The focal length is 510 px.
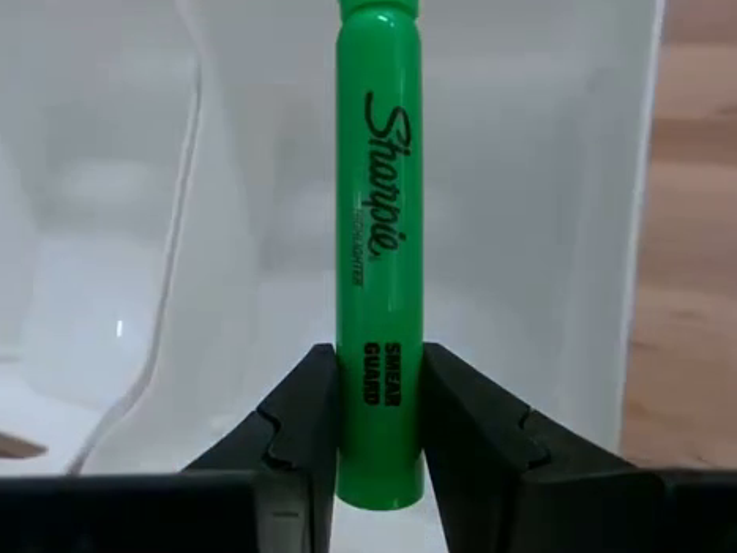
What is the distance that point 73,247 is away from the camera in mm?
252

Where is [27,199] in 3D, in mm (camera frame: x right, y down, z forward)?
(-177, -40, 252)

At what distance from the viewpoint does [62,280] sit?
25.2cm

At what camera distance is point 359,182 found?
0.328 feet

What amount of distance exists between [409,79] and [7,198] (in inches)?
9.25

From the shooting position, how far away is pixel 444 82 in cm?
20.4

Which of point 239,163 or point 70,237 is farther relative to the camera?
point 70,237

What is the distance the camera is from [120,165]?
0.816 ft

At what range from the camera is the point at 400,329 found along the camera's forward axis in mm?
99

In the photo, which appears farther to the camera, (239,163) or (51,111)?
(51,111)

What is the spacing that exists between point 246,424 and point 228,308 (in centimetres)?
13.6

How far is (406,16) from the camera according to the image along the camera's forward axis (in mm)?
101

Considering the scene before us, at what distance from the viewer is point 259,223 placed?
21.6 centimetres

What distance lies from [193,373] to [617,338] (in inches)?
5.83

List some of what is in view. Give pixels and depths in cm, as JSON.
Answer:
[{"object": "bright green marker", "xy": [379, 198], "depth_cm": 9.9}]

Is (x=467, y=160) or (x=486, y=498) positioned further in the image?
(x=467, y=160)

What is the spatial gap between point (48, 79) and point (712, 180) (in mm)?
293

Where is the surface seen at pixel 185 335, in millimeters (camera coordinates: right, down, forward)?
(-65, 21, 178)
